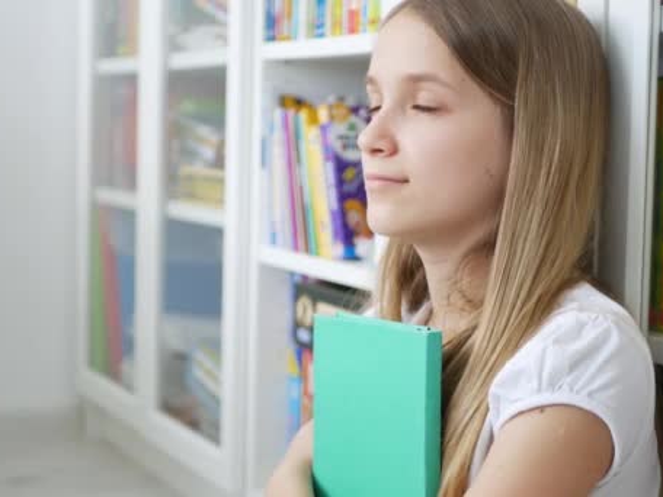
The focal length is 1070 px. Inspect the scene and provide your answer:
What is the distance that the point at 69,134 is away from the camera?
2795mm

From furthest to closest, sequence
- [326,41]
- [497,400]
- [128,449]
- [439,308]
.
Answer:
[128,449], [326,41], [439,308], [497,400]

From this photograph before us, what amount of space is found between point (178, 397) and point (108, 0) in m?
0.94

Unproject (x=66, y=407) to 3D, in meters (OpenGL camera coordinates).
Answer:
(-0.69, -0.42, -2.80)

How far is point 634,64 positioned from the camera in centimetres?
104

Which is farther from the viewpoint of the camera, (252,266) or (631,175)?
(252,266)

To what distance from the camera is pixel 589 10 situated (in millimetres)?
1098

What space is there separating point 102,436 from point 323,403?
168 cm

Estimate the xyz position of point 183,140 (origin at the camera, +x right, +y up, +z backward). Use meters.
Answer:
(-0.29, 0.22, -2.13)

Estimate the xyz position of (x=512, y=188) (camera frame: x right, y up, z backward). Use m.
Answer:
(0.17, 0.06, -0.99)

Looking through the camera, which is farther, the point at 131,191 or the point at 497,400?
the point at 131,191

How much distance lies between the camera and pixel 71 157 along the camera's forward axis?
2.81 metres

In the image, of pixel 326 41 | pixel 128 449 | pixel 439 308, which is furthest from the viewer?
pixel 128 449

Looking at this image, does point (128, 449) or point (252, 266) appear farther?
point (128, 449)

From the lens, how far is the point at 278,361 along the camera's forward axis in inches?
72.1

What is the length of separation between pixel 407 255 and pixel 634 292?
290mm

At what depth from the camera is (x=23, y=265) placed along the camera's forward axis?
2783 mm

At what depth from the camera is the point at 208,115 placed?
6.64 ft

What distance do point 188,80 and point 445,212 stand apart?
117 centimetres

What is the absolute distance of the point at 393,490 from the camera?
1004 mm

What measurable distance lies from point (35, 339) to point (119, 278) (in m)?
0.50

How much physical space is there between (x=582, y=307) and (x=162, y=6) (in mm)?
1402

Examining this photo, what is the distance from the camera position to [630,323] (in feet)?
3.14
